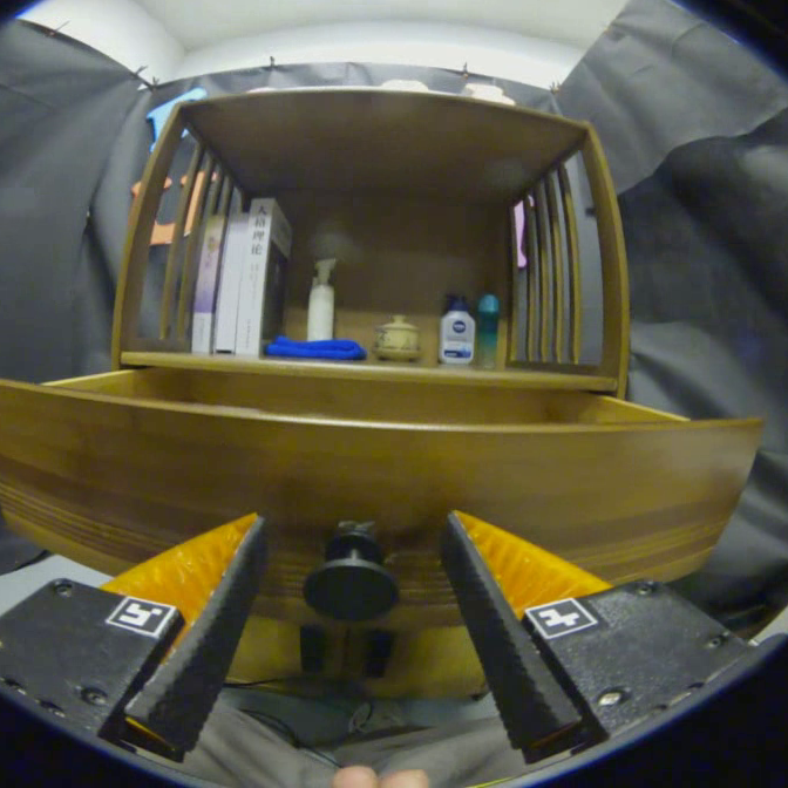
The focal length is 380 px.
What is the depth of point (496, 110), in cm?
32.1
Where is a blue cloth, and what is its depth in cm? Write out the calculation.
Location: (334, 350)
Edge pixels: (269, 345), (365, 352)
Apparent size = sqrt((365 - 269)^2 + (352 - 345)^2) = 96 px
Real size ≈ 14.0 cm
Distance from the camera = focal length * real size / apparent size = 380 * 14.0 / 96 = 55.4 cm
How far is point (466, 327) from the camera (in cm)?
64.3
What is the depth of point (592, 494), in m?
0.144
